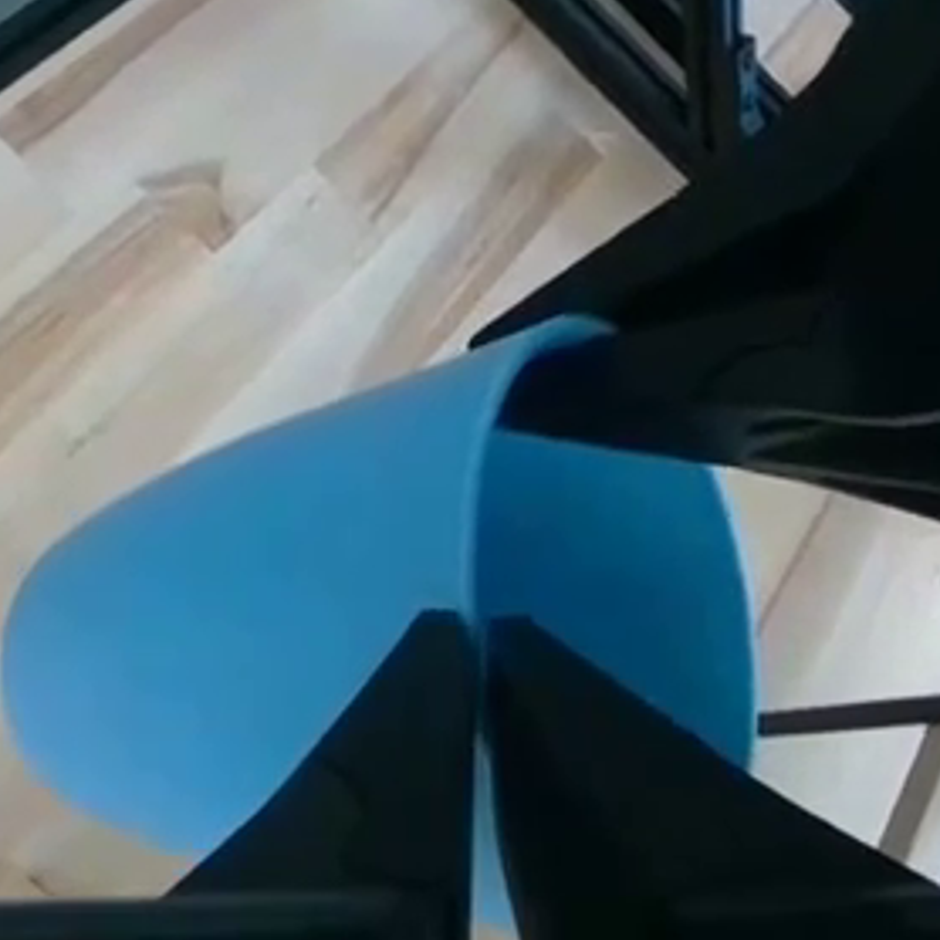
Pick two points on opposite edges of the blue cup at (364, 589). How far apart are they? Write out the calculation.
Physical span ≈ 11.2 cm
Edge pixels: (4, 650), (728, 529)
Span in pixels = √((728 − 4)² + (650 − 529)²) = 734 px
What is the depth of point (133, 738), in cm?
14.6
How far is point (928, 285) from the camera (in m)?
0.115
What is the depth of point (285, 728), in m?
0.125
